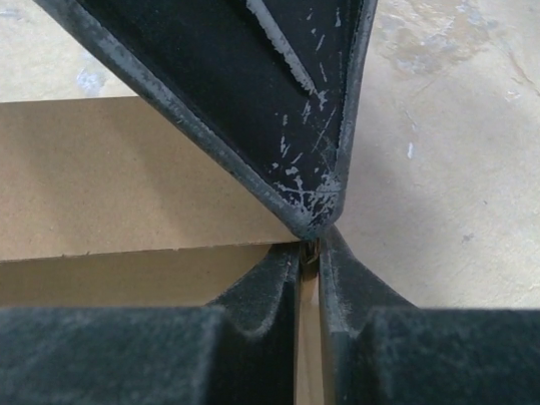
<question>Where does the plain brown cardboard paper box at 23,183 sit laterally compared with the fingertips?</question>
<answer>Left: 7.3 cm.</answer>
